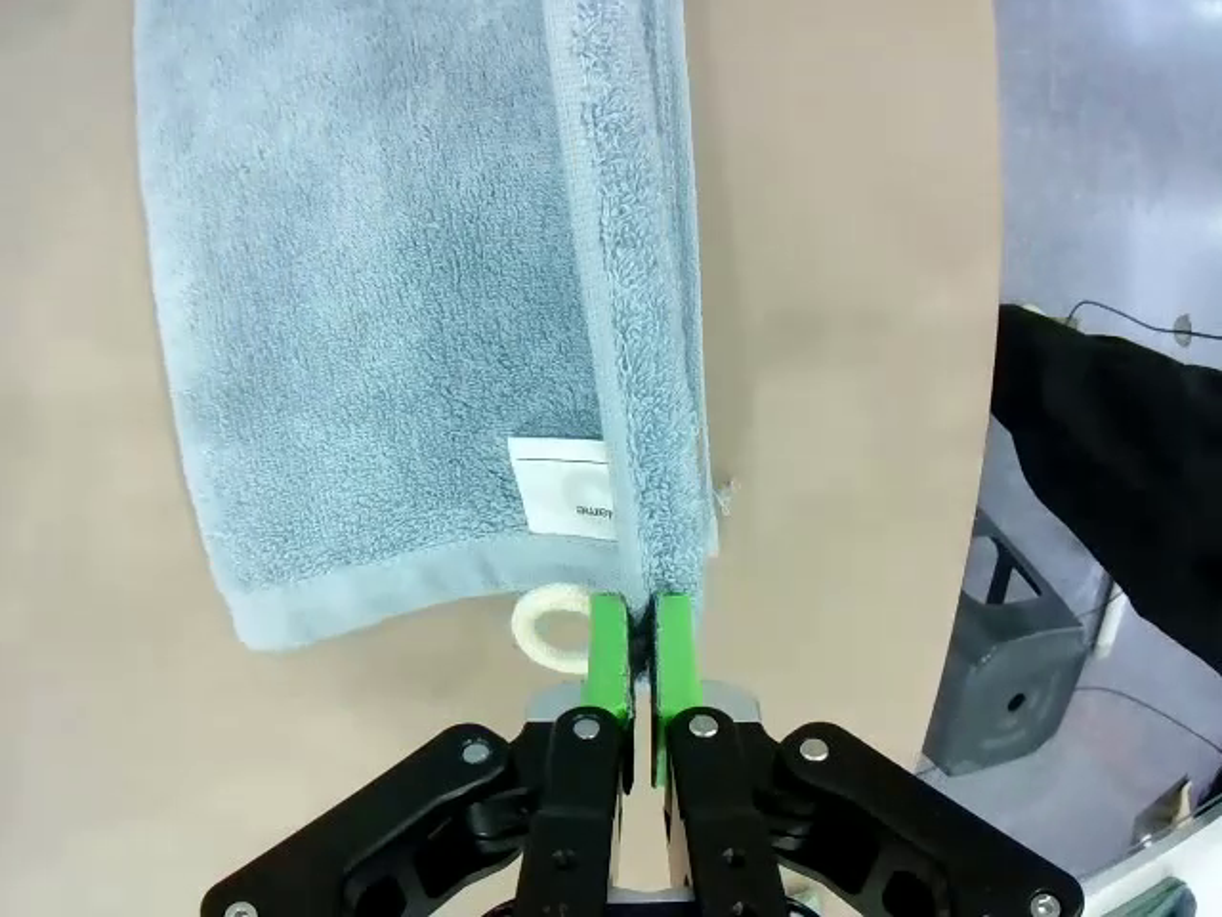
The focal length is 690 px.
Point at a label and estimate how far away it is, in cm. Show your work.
Position in the image: (558, 486)
Edges: (562, 438), (562, 535)
Span in the image = 535 - 438 = 97 px
Physical span ≈ 2.9 cm
Depth = focal length * physical span / span in the image = 690 * 2.9 / 97 = 20.6 cm
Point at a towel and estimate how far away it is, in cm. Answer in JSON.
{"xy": [380, 289], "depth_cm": 17.5}
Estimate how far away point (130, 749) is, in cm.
21.7
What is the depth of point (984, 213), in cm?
18.8
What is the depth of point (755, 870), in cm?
7.7
